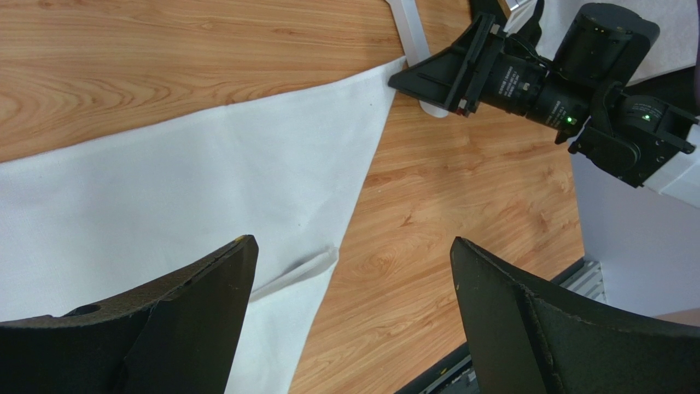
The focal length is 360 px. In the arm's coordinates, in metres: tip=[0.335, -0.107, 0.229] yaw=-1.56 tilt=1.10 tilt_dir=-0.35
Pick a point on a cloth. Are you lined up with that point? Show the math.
Cloth: at (122, 204)
Spot straight below the gripper: (219, 242)
Offset right in the image: about -0.080 m
Offset up in the image: about 0.030 m
Image right, in the arm's axes = (cos(yaw), sin(yaw)) = (cos(-1.56), sin(-1.56)) = (0.011, -1.000)
Image up, in the arm's axes = (-sin(yaw), cos(yaw)) = (1.000, 0.011)
Move = offset right * image right + offset up * image up = -0.080 * (0.011, -1.000) + 0.030 * (1.000, 0.011) = (0.029, 0.080) m
Target = tip + move = (0.335, -0.107) + (0.029, 0.080) = (0.364, -0.027) m
Length of the move = sqrt(0.029^2 + 0.080^2) = 0.085 m
Lined up (within 0.02 m)? 0.085 >= 0.02, so no
